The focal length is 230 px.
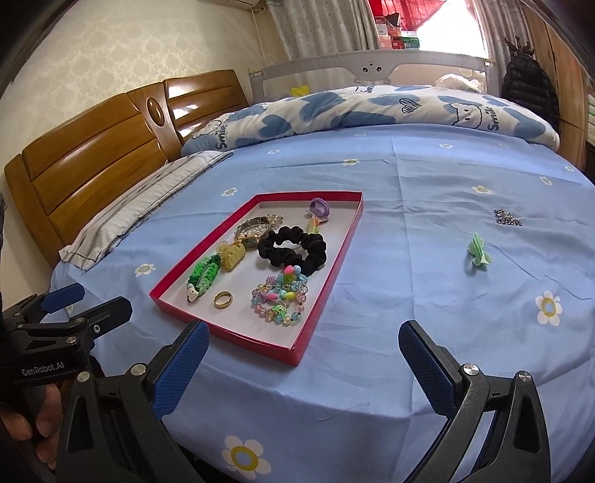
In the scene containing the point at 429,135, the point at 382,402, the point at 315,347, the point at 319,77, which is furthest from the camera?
the point at 319,77

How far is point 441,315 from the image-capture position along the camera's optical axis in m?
0.18

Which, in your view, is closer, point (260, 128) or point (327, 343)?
point (327, 343)

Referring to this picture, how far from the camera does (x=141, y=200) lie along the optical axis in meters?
0.59

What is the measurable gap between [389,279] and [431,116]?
2.797ft

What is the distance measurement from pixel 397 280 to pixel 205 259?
253 mm

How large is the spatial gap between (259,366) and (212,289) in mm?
133

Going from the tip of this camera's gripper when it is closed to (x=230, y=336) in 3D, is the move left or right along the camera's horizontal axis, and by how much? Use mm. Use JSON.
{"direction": "left", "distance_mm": 64}

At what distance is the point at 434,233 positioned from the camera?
0.28m

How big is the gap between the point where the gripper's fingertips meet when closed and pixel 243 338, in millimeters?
75

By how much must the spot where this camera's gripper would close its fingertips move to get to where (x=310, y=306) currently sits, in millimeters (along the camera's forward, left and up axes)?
(96, -7, -15)

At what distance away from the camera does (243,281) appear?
277 mm

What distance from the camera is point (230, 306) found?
246mm

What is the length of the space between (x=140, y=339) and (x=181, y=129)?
1.28 meters

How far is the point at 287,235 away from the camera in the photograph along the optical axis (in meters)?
0.29

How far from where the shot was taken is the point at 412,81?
3.815ft

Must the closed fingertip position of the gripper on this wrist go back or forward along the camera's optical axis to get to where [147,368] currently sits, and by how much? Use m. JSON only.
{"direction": "back", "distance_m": 0.067}

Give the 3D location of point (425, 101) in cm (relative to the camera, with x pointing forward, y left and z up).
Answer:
(69.6, -51.6, 64.3)

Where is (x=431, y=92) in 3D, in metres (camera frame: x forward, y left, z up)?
(0.741, -0.608, 0.766)

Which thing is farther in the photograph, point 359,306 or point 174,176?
point 174,176

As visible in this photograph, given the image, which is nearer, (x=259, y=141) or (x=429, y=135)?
(x=429, y=135)

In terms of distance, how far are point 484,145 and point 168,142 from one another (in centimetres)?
146.3

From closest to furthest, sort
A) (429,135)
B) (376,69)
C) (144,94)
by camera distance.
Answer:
(429,135), (144,94), (376,69)

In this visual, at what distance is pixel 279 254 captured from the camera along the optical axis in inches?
10.79

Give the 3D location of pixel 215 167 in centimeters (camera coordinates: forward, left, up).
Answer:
(80.6, 33.9, 34.6)

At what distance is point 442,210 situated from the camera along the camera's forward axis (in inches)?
12.41

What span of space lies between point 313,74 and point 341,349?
1.81 m
